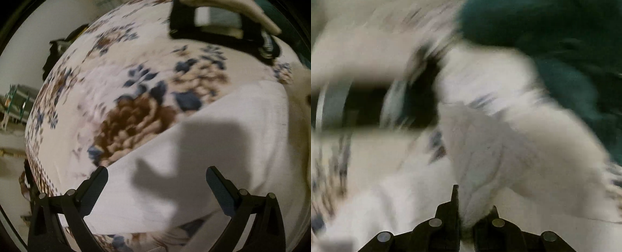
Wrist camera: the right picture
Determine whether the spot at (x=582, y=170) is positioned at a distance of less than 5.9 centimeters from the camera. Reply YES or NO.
NO
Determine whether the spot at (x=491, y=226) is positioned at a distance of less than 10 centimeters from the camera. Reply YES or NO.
YES
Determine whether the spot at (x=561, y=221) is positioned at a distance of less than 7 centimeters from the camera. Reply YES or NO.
NO
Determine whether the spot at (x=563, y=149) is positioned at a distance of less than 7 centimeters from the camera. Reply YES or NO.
NO
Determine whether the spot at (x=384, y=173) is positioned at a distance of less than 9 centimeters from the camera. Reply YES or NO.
NO
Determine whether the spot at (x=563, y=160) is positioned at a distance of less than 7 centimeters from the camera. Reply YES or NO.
NO
